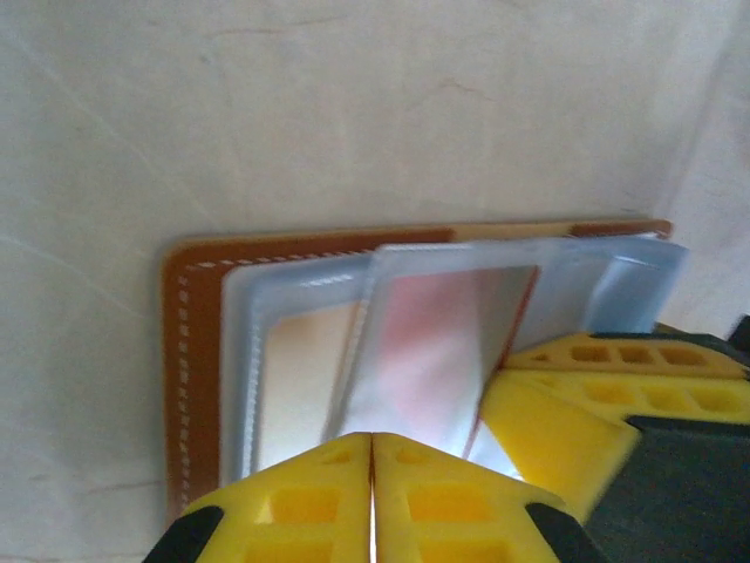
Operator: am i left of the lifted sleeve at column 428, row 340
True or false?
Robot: True
